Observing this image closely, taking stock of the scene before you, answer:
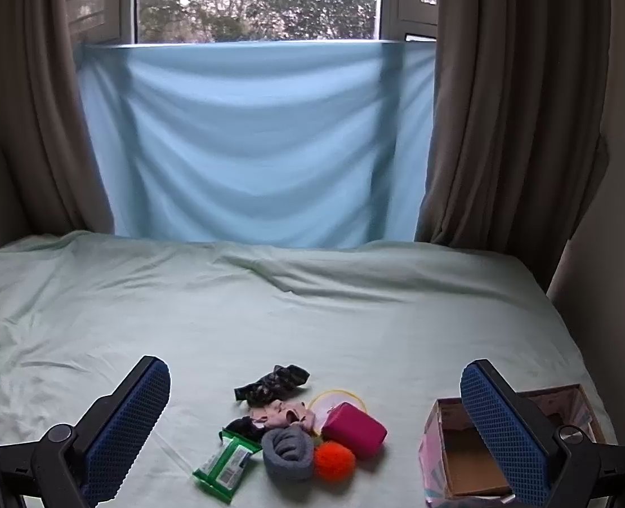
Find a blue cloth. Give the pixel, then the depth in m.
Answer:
[255,143], 1.108 m

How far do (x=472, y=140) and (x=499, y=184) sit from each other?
217 mm

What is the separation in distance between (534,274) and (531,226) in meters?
0.184

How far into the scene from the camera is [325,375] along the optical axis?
2.189ft

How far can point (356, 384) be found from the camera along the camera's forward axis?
0.649 meters

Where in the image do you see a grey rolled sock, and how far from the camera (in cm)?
[287, 453], 47.3 cm

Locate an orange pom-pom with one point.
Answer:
(335, 461)

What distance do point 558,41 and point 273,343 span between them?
1.154 m

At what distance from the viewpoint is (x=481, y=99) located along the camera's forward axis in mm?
754

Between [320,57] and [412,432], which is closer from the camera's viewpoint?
[412,432]

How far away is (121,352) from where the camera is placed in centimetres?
68.0

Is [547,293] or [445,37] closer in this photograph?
[445,37]

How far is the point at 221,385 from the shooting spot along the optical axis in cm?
63.6

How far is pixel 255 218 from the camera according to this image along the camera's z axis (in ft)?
4.116

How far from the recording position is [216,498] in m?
0.439

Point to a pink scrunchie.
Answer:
(281, 414)

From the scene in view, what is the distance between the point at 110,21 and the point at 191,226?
2.870 ft

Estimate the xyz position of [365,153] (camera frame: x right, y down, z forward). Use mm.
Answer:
(176, -336, 1111)

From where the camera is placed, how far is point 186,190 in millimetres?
1207

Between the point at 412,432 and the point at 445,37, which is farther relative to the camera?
the point at 445,37

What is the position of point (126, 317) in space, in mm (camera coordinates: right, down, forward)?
(-471, 157, 774)

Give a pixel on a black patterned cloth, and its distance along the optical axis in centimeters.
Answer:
[273, 381], 61.0 centimeters

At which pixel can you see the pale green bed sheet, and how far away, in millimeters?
[260, 323], 784 millimeters
